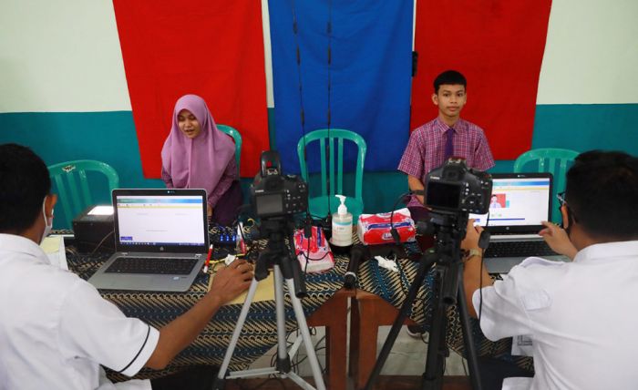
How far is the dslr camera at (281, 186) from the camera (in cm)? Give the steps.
Edges: (273, 150), (273, 217)
Physical size ≈ 18.4 cm
Size in the image = 217 - 150 = 67 px
Focal length ≈ 390 px
Depth = focal length * physical size / size in the image = 390 * 18.4 / 67 = 107.1 cm
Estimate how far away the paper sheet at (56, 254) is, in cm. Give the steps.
Edges: (61, 235), (61, 267)
Physical size ≈ 12.8 cm
Size in the image = 267 - 235 = 32 px
Depth = focal length * physical size / size in the image = 390 * 12.8 / 32 = 156.0 cm
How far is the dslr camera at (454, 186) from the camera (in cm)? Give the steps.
Edges: (425, 188), (492, 188)
Physical size ≈ 17.6 cm
Size in the image = 492 - 425 = 67 px
Depth = focal length * physical size / size in the image = 390 * 17.6 / 67 = 102.4 cm
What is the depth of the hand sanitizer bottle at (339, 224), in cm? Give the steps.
Edges: (342, 194), (340, 247)
Physical size ≈ 20.0 cm
Size in the image = sqrt((342 - 340)^2 + (247 - 194)^2) = 53 px
Depth = focal length * physical size / size in the image = 390 * 20.0 / 53 = 147.2 cm
